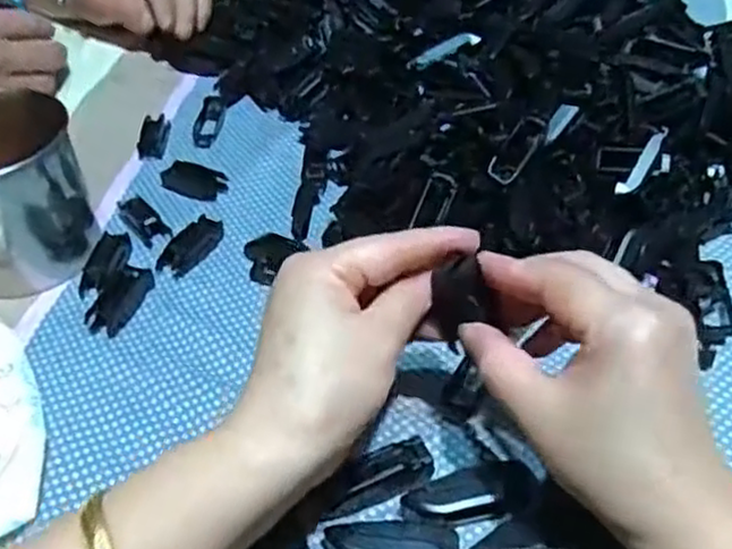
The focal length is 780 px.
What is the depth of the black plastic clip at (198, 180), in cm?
52.4
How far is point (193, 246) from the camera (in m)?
0.471
